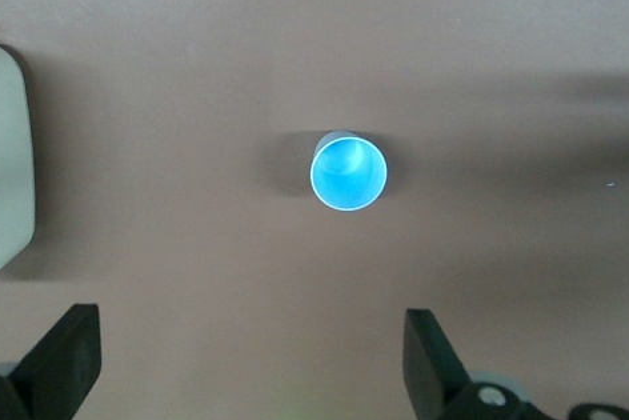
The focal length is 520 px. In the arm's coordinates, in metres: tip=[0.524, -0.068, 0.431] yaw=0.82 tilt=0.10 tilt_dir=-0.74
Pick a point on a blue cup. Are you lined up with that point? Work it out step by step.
Blue cup: pixel (348, 168)
Where the gripper would land: (275, 124)
Gap right in the image ≈ 0.082 m
Gap up in the image ≈ -0.050 m
Image right, in the arm's axes = (cos(yaw), sin(yaw)) = (cos(0.82), sin(0.82)) = (0.682, 0.731)
Image up, in the arm's axes = (-sin(yaw), cos(yaw)) = (-0.731, 0.682)
Move = gap right × image right + gap up × image up = 0.082 × (0.682, 0.731) + (-0.050) × (-0.731, 0.682) = (0.092, 0.026) m
Goal = tip + move = (0.524, -0.068) + (0.092, 0.026) = (0.616, -0.042) m
Length of the move = √(0.092² + 0.026²) = 0.096 m
Lined up (within 0.02 m)? 0.096 ≥ 0.02, so no
